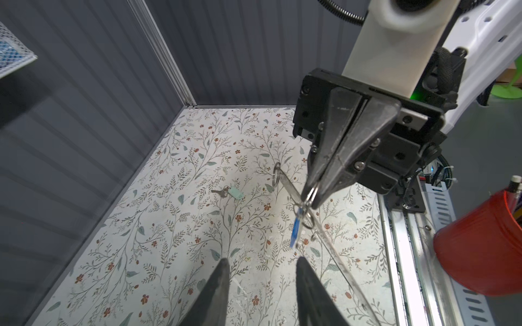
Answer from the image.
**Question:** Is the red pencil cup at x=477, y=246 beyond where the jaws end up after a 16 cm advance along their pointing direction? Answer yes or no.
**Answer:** no

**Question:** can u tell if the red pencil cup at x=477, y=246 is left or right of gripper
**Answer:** right

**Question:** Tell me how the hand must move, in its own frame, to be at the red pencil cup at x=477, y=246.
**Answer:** 31.2 cm to the right, 12.9 cm down, 11.9 cm forward

